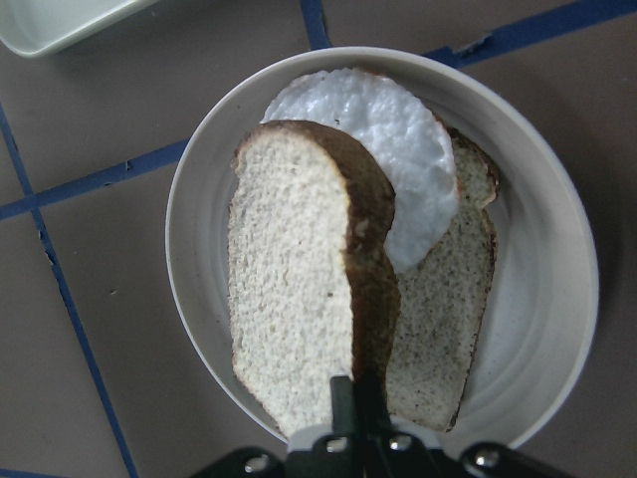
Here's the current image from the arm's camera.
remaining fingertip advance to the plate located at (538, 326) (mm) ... 32
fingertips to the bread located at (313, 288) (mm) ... 43
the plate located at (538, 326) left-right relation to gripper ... right
